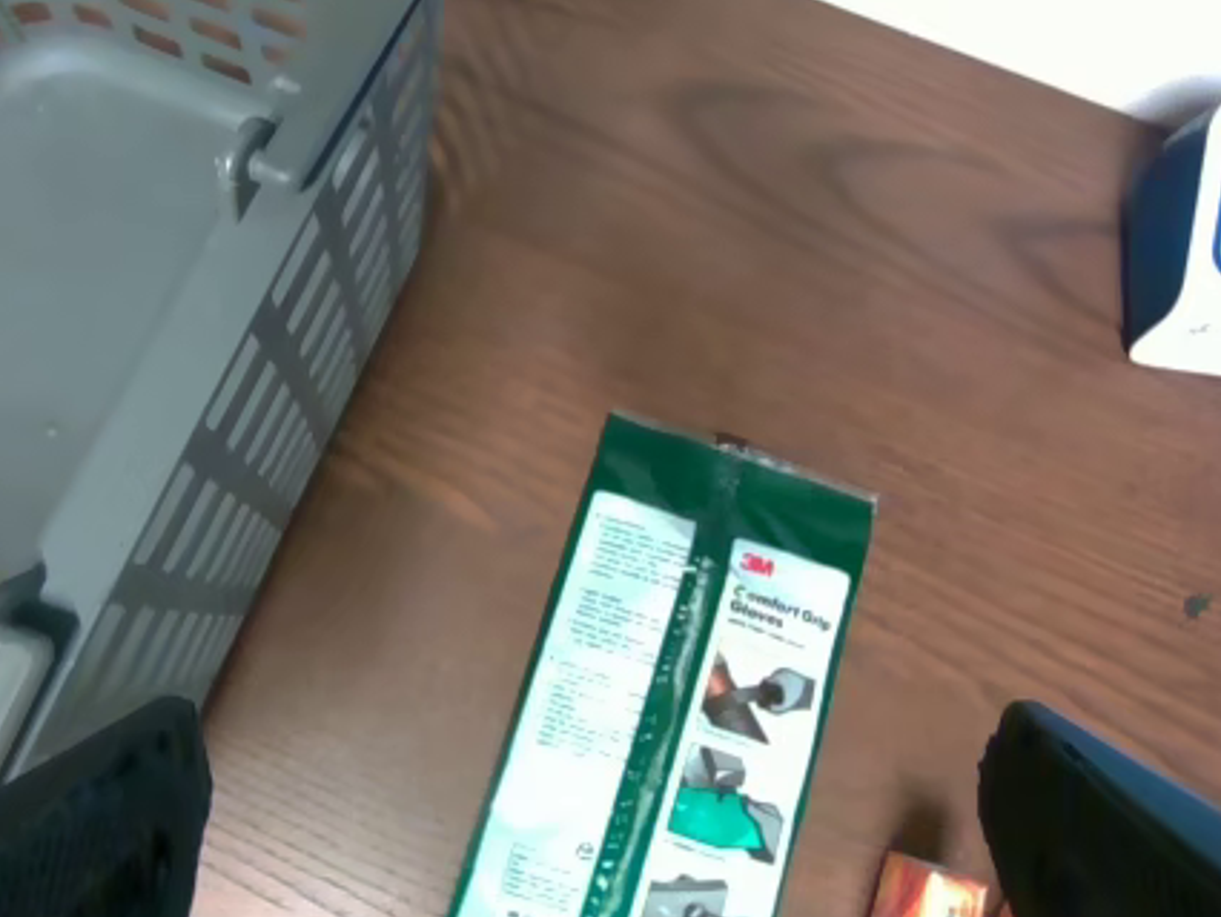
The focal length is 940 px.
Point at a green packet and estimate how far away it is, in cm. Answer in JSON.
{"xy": [643, 812], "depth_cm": 40.4}
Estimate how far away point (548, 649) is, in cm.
42.4
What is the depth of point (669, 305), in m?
0.48
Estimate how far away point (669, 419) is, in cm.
46.3
